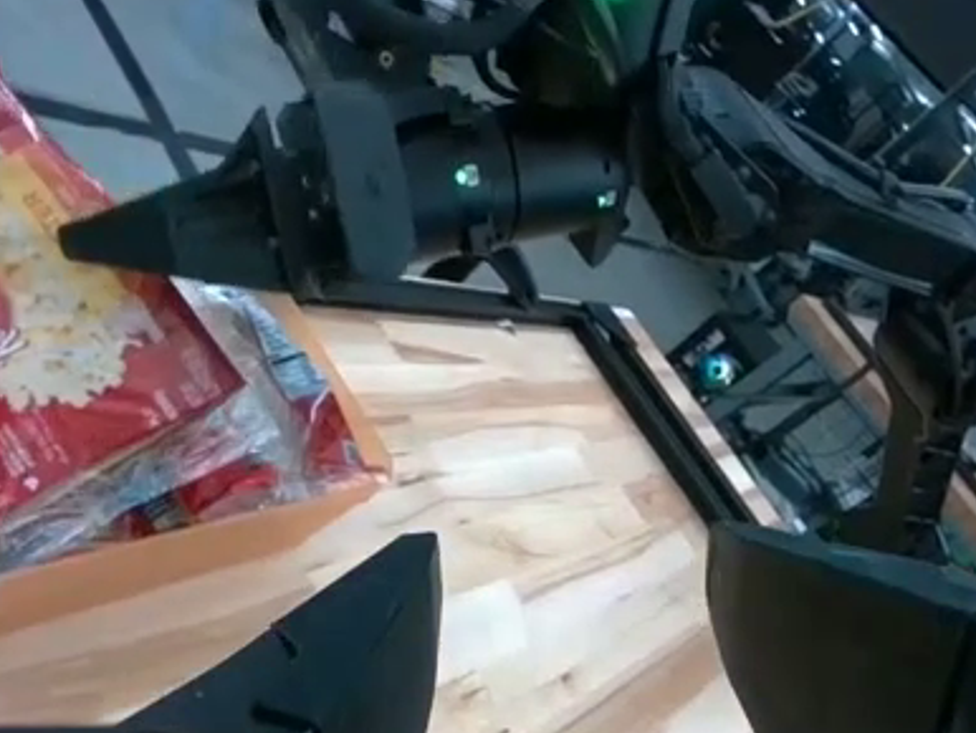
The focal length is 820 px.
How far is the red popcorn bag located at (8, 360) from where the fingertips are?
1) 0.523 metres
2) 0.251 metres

2

